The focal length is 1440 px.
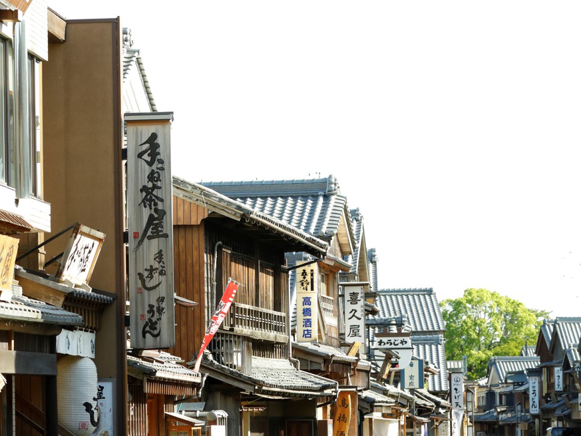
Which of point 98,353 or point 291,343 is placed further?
point 291,343

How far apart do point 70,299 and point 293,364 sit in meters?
20.5

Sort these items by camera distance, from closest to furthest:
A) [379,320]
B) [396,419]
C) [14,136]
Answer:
1. [14,136]
2. [396,419]
3. [379,320]

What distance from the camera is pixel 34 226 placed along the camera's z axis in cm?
2236

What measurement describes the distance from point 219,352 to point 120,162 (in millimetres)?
12106

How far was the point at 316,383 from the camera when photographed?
41.6 meters

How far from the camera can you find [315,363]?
47761 millimetres

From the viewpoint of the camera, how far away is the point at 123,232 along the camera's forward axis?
84.4 feet

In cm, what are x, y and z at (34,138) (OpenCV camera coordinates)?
(-409, -127, 2306)

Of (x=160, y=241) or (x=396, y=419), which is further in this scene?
(x=396, y=419)

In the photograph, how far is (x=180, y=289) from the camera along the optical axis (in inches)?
1343

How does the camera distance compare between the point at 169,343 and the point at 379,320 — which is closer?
the point at 169,343

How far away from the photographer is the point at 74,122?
25.5m

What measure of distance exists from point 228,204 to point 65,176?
9.58 meters

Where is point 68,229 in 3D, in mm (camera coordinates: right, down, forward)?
(-3613, 195, 23414)

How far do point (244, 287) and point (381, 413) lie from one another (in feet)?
65.0

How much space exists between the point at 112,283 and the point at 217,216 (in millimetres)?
9314

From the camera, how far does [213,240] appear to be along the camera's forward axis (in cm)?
3578

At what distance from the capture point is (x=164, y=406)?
96.4 feet

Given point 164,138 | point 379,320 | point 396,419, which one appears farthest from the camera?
point 379,320

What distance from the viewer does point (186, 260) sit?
34.3 metres

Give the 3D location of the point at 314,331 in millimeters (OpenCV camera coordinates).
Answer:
(763, 3636, 46193)

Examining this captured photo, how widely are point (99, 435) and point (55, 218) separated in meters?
3.92
